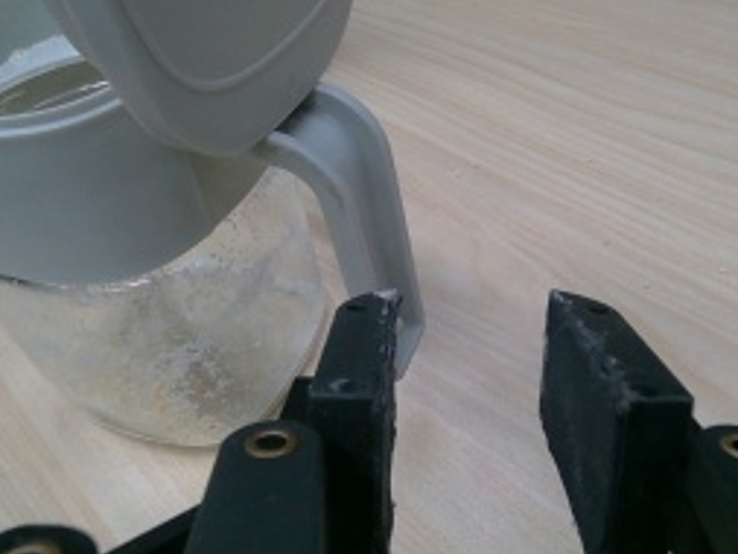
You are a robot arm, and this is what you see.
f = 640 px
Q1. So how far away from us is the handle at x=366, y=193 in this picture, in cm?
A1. Its depth is about 13.2cm.

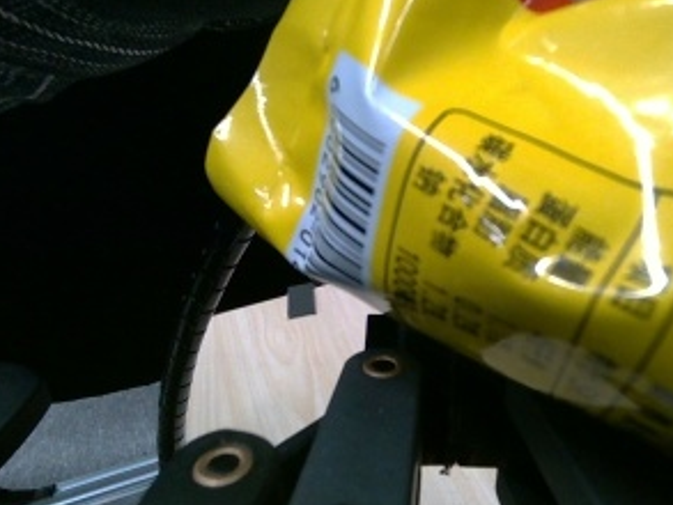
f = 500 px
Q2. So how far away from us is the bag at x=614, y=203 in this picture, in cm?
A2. Its depth is about 4.7cm.

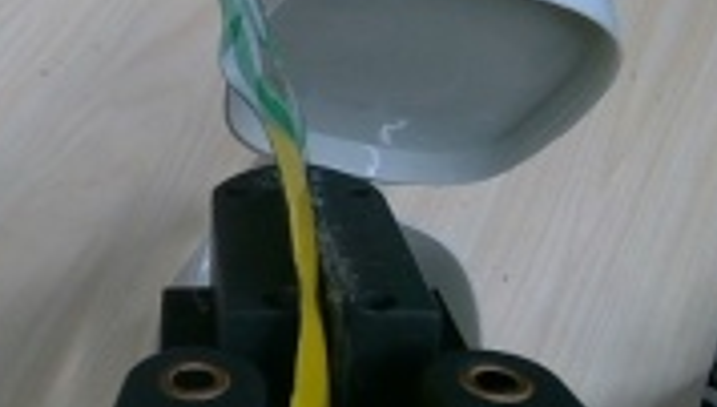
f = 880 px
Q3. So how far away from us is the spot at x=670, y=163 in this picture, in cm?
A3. Its depth is about 40.0cm.

